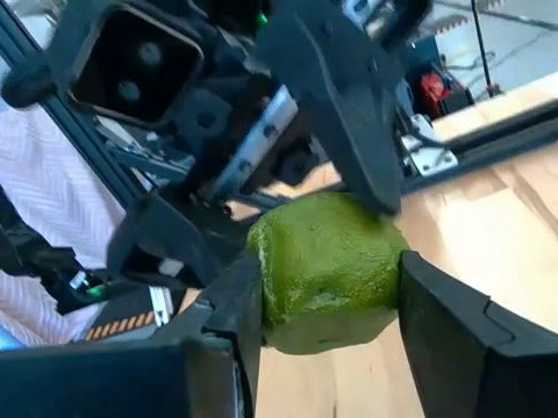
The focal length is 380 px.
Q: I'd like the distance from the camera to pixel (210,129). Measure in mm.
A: 173 mm
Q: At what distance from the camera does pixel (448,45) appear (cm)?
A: 300.1 cm
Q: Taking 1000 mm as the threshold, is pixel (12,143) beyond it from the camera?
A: yes
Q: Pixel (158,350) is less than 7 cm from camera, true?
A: yes
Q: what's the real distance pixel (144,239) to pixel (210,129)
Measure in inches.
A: 2.3 in
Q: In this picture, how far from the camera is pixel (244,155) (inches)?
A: 6.9 in
